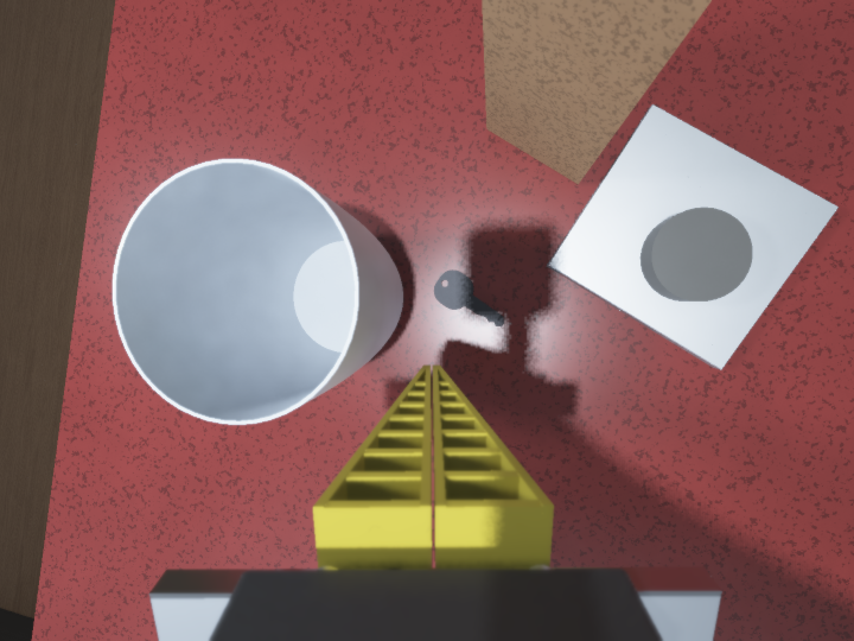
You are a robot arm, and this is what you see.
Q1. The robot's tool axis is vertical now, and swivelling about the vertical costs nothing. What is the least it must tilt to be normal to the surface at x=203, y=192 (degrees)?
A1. approx. 89 deg

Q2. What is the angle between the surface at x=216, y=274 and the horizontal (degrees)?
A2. approx. 86 deg

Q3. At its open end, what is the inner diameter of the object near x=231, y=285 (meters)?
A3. approx. 0.086 m

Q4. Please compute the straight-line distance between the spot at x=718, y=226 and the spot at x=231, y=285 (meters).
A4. approx. 0.237 m

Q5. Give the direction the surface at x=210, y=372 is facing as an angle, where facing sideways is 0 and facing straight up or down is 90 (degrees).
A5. approx. 1 deg

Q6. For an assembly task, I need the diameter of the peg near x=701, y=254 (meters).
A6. approx. 0.045 m

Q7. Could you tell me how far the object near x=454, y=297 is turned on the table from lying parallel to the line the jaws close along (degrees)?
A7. approx. 36 deg

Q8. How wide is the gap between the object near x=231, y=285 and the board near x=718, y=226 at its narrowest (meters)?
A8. approx. 0.080 m

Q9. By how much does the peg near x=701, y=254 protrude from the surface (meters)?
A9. approx. 0.018 m

